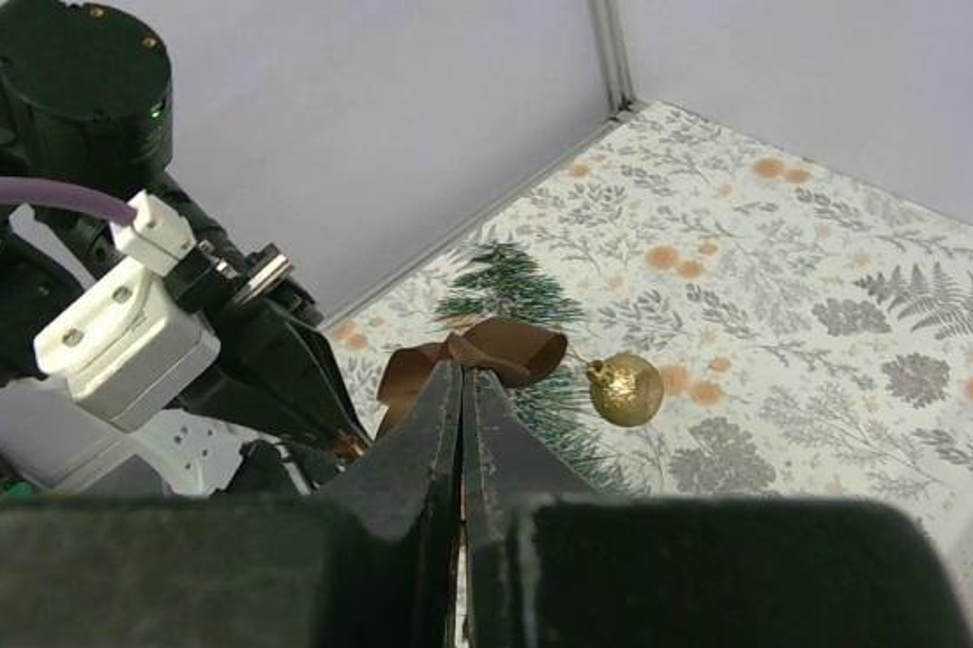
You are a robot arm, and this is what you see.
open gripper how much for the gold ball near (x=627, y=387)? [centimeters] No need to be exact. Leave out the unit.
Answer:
4
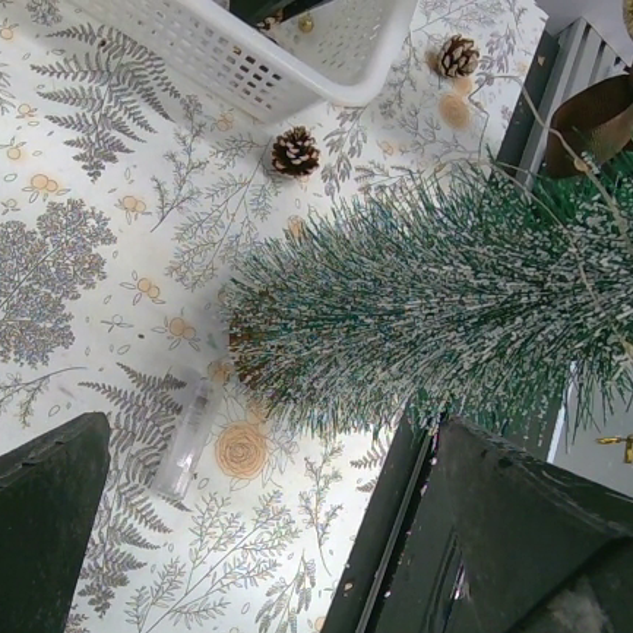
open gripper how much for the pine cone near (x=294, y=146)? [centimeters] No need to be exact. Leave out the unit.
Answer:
4
